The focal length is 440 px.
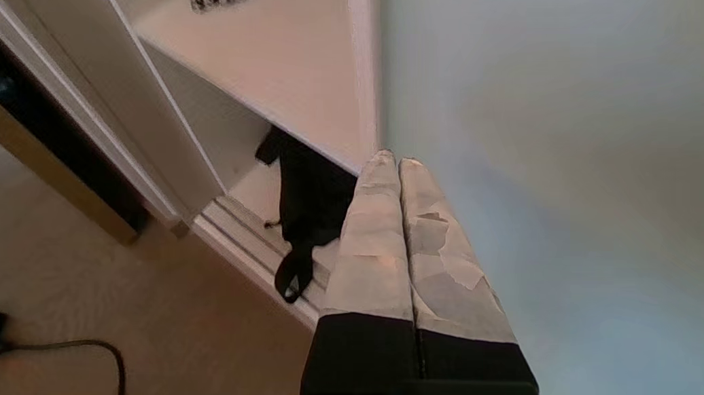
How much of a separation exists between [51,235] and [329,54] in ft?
3.089

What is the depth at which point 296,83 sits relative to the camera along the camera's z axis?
1.791 feet

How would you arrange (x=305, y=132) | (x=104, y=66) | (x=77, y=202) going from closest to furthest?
(x=305, y=132)
(x=104, y=66)
(x=77, y=202)

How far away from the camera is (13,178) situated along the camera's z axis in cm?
120.1

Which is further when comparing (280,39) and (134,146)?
(134,146)

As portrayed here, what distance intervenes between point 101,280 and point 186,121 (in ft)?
1.572

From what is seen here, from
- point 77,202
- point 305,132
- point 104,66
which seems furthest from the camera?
point 77,202

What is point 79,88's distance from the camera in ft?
2.169

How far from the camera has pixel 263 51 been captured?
581 mm

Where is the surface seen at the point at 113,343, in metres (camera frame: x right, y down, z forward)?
(-0.512, 0.314, 0.948)

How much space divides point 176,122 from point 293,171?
266 mm

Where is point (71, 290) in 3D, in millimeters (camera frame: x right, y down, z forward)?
(-649, 216, 1018)

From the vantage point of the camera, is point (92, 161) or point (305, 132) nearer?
point (305, 132)

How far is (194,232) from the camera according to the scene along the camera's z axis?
3.409 ft

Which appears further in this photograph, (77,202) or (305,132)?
(77,202)

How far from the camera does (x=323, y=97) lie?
0.530 meters

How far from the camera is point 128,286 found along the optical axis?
1014mm

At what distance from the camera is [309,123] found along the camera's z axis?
51.3 centimetres

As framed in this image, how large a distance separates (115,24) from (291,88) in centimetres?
32.1

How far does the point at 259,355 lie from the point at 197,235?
1.102 ft

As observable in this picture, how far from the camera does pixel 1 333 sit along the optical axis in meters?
0.976

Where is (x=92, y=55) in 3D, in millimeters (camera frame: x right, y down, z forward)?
(-384, -211, 649)

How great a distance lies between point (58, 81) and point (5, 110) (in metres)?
0.130
